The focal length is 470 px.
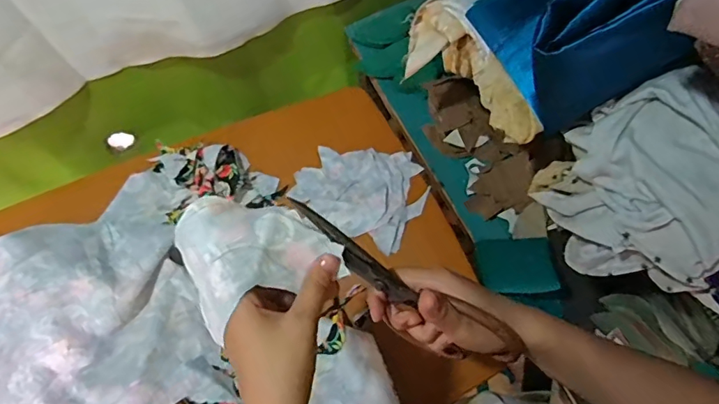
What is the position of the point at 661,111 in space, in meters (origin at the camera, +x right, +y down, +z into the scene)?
(0.287, -0.085, 0.433)

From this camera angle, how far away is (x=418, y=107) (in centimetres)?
81.9

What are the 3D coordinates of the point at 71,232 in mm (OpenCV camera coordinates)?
(-341, 36, 582)

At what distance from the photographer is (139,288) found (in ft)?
1.890

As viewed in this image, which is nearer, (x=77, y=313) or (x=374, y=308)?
(x=374, y=308)

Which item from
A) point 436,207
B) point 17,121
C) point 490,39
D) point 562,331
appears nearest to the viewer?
point 562,331

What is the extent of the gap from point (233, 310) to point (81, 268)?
342 millimetres

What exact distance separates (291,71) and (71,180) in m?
0.515

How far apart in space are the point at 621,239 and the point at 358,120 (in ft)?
1.359

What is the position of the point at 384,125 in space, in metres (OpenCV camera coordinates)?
(0.040, -0.116, 0.714)

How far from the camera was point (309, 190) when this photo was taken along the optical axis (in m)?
0.665

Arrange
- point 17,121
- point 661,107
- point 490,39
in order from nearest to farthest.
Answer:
point 661,107, point 490,39, point 17,121

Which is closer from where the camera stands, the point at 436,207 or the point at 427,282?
the point at 427,282

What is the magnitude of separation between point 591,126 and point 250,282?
1.233 feet

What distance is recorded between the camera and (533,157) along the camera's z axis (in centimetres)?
75.5

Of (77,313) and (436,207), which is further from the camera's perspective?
(436,207)

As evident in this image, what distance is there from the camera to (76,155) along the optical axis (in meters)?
0.992

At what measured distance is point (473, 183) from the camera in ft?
2.515

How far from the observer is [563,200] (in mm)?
516

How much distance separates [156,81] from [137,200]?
374 mm

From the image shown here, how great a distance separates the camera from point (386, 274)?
1.124ft

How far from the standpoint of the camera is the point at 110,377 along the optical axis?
0.534 metres

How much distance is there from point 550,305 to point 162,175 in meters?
0.588
